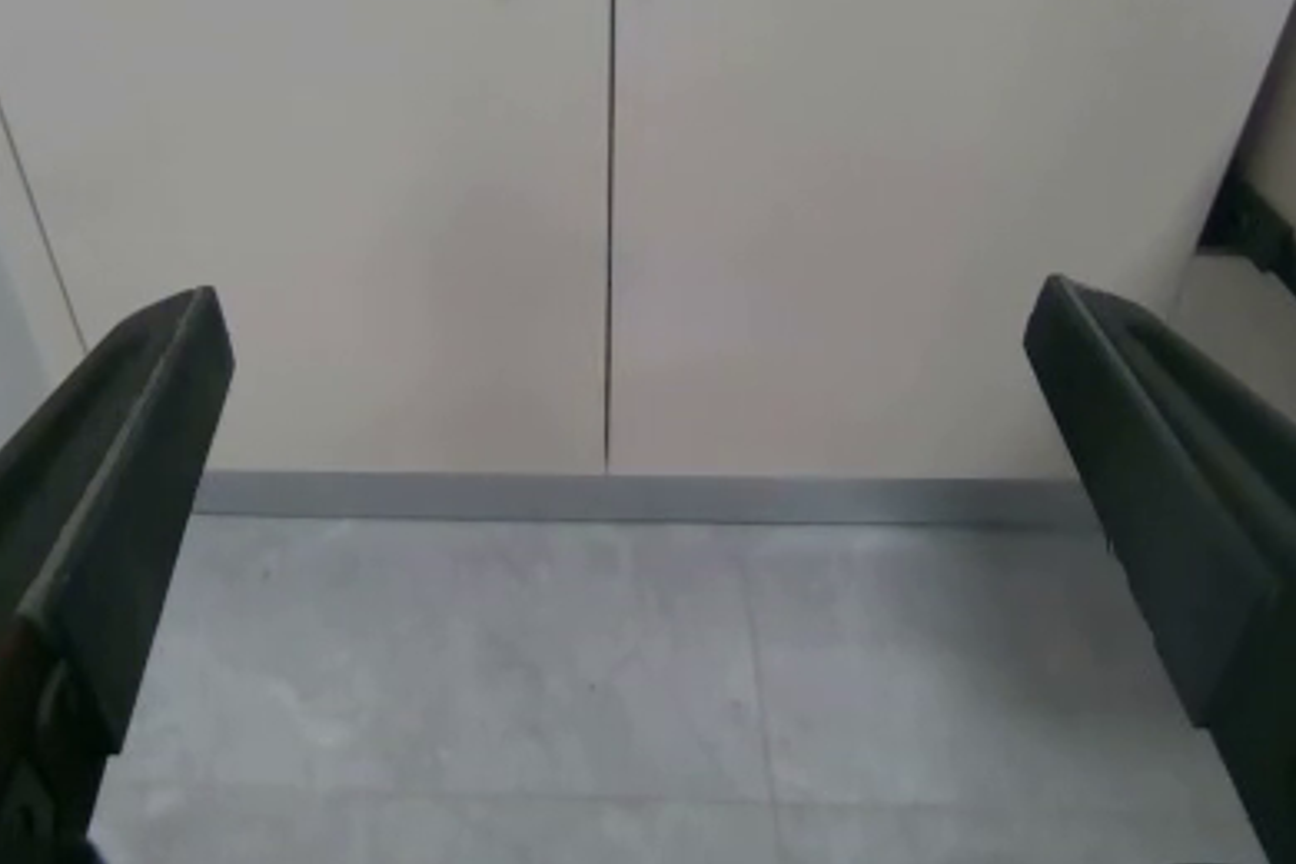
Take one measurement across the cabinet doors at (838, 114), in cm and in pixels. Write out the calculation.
True size: about 40.2 cm
Edges: (616, 114), (1241, 114)
Apparent size = 1241 - 616 = 625 px
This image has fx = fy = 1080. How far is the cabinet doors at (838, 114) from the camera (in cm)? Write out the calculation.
Distance from the camera = focal length * true size / apparent size = 1080 * 40.2 / 625 = 69.5 cm
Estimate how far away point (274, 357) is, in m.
0.864
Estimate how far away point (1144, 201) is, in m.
0.731
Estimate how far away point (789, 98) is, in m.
0.696
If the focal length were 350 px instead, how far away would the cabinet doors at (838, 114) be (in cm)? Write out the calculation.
Distance from the camera = focal length * true size / apparent size = 350 * 40.2 / 625 = 22.5 cm
